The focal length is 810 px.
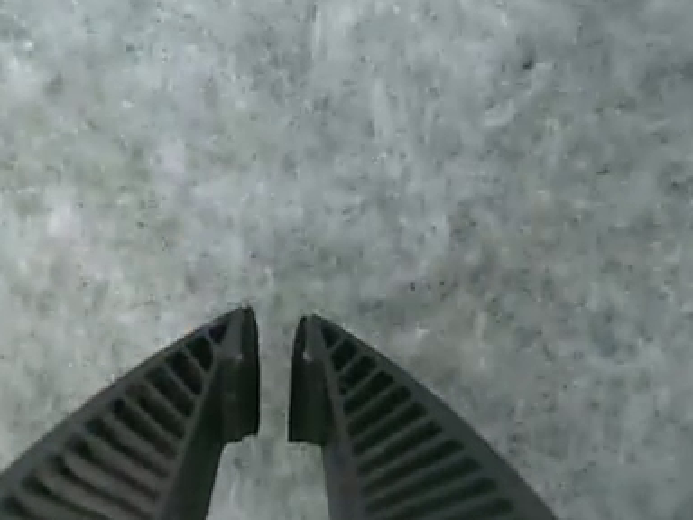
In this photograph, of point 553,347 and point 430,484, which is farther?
point 553,347

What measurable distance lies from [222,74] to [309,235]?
1.30 inches

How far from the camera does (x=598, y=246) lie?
143mm

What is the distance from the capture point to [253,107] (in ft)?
0.471

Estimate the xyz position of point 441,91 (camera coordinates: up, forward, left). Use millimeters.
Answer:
(30, 144, -17)

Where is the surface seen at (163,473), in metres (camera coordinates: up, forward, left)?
(-0.025, 0.096, 0.021)

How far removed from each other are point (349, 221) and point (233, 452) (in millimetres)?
44

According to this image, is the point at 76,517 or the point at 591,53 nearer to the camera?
the point at 76,517

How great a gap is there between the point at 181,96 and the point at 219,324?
4.5 centimetres

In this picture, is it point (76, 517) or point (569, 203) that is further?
point (569, 203)

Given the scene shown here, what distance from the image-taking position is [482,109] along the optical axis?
0.144 meters

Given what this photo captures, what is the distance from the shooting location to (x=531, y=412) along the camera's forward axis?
141 millimetres

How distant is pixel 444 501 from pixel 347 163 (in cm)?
6.7

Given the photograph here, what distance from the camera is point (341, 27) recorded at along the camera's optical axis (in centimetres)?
14.4

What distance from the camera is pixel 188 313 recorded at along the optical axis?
14.1 cm

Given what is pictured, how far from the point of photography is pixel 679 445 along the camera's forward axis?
0.463 feet

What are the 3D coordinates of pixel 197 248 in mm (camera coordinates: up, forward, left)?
(2, 141, 26)

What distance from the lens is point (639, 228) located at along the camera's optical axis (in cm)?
14.3

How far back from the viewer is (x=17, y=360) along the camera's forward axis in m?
0.140

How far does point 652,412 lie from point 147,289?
0.290ft

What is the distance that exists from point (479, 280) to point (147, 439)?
0.213ft

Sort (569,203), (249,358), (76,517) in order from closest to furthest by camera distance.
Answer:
(76,517)
(249,358)
(569,203)

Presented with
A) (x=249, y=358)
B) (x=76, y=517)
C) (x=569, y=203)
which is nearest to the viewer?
(x=76, y=517)
